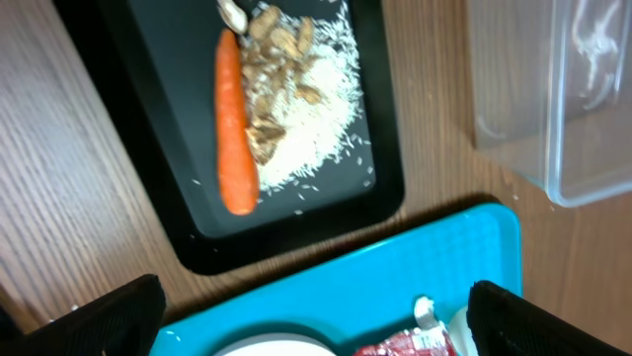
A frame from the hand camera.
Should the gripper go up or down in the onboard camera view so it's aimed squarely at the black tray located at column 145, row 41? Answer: up
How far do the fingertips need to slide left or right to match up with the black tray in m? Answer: 0.119 to the left
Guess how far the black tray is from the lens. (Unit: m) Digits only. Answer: 0.220
